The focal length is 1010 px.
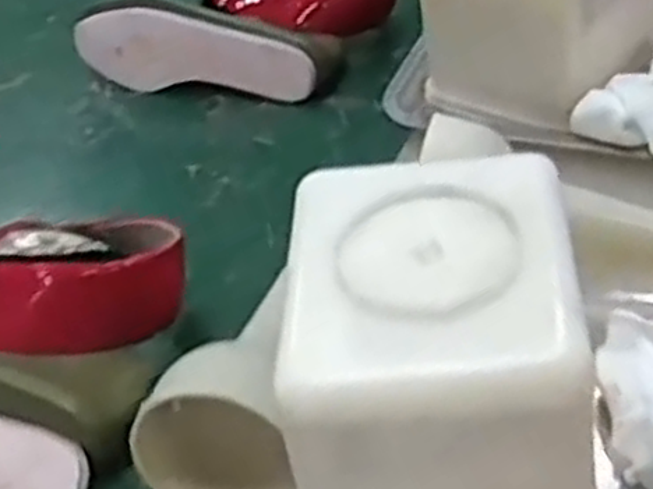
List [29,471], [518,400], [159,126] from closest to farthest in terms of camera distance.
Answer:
[518,400] < [29,471] < [159,126]

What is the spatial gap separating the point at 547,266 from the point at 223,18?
22.88 inches

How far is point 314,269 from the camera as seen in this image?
0.449 metres

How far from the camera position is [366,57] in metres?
1.000

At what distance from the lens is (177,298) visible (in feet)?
2.323

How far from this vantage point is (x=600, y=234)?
64.1 centimetres

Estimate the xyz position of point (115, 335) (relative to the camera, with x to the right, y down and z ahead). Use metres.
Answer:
(-0.142, 0.061, 0.702)

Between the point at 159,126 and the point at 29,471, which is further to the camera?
the point at 159,126

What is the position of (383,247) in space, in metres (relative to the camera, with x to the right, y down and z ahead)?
(0.026, 0.001, 0.452)

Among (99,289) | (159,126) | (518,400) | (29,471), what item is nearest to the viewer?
(518,400)

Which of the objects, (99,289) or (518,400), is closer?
(518,400)

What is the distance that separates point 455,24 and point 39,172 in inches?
16.18

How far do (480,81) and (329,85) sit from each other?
8.57 inches

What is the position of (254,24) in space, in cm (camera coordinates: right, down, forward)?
(-6.5, -20.2, 92.8)

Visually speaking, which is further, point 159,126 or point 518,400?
point 159,126

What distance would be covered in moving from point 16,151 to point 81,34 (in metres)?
0.133

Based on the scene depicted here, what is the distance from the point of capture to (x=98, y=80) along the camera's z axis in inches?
40.60

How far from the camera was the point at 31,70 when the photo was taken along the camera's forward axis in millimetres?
1070

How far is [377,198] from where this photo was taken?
0.478m

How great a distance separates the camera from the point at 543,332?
409 millimetres

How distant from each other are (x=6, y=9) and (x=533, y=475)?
0.955 meters

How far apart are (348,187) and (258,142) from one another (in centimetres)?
42.5

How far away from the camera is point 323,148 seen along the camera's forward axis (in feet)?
2.860
